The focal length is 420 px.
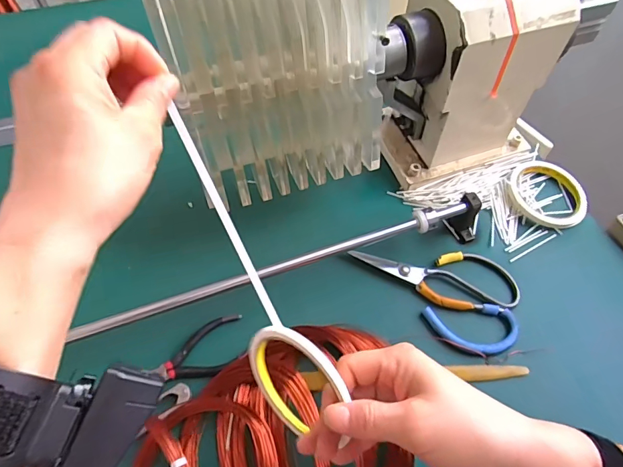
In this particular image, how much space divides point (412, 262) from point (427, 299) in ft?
0.139

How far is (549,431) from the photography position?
23.5 cm

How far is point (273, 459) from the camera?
1.125ft

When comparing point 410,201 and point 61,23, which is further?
point 61,23

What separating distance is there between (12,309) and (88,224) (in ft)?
0.140

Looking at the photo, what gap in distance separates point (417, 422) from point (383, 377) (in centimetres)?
3.3

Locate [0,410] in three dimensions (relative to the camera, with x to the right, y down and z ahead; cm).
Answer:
(-11.6, 6.6, 16.9)

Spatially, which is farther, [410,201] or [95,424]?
[410,201]

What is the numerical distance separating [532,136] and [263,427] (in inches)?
23.58

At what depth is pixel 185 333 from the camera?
40.1cm

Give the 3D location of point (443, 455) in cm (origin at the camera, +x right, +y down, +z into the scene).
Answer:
(7.1, 11.8, 22.7)

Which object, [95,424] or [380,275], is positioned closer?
[95,424]

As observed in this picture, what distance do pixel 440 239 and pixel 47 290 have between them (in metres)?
0.385

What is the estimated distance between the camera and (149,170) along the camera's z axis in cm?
21.3

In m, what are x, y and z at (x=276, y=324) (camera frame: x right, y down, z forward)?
(-0.021, 0.057, 0.273)

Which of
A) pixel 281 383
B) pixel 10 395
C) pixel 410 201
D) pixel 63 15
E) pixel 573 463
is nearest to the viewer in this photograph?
pixel 10 395

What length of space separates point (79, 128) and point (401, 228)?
0.304 meters

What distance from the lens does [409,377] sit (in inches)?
9.70

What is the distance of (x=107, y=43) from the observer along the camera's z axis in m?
0.204

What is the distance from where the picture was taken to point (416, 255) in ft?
1.477

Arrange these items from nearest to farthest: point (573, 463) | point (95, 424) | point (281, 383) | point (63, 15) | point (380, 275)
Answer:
1. point (95, 424)
2. point (573, 463)
3. point (281, 383)
4. point (380, 275)
5. point (63, 15)

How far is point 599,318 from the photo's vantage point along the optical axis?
0.442m

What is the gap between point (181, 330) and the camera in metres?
0.398
